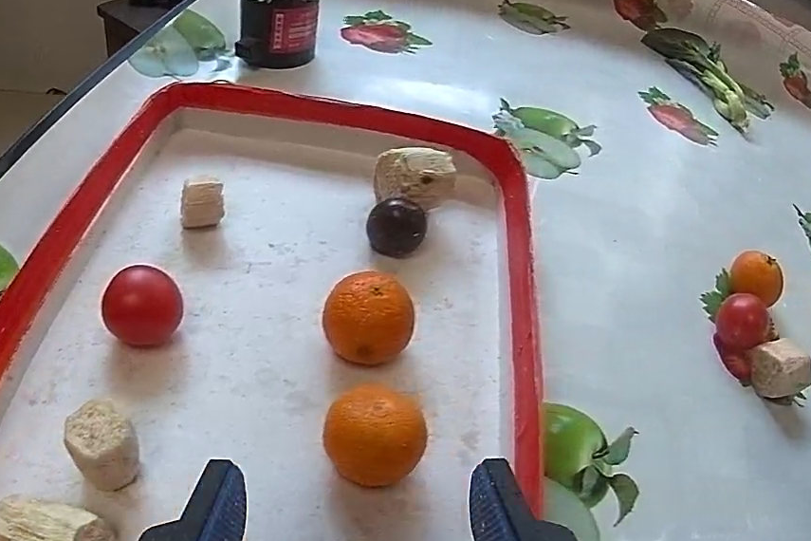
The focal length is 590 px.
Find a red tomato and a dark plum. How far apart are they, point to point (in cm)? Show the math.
Red tomato: pixel (141, 306), depth ≈ 21.3 cm
Dark plum: pixel (396, 228), depth ≈ 26.4 cm
Gap across the image ≈ 10.6 cm
Depth gap = 26.4 - 21.3 = 5.1 cm
Straight-line distance = sqrt(gap across the image^2 + depth gap^2) = sqrt(10.6^2 + 5.1^2) = 11.8 cm
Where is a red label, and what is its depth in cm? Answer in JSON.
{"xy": [279, 24], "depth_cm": 36.5}
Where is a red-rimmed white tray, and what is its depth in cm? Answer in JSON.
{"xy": [525, 289], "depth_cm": 24.3}
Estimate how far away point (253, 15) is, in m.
0.362
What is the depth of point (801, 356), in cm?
23.7
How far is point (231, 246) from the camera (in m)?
0.269
